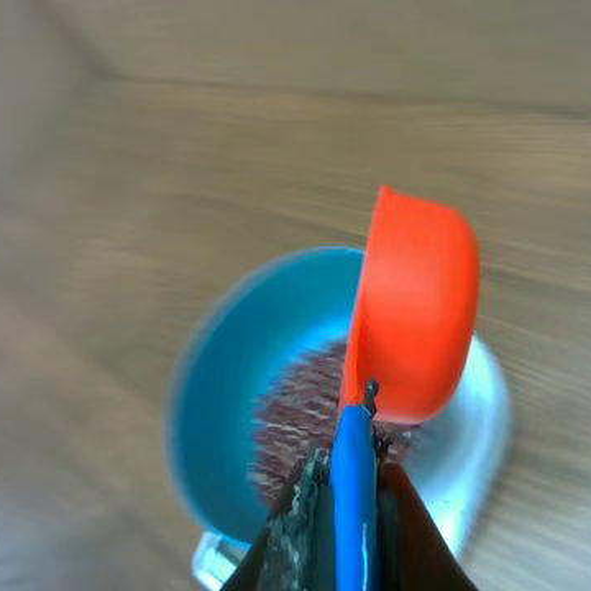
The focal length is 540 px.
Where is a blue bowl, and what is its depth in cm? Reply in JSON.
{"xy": [281, 314], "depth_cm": 34.7}
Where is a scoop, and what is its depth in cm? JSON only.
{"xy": [421, 273], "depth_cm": 12.6}
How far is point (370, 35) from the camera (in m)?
0.491
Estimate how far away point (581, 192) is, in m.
0.396
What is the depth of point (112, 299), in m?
0.573
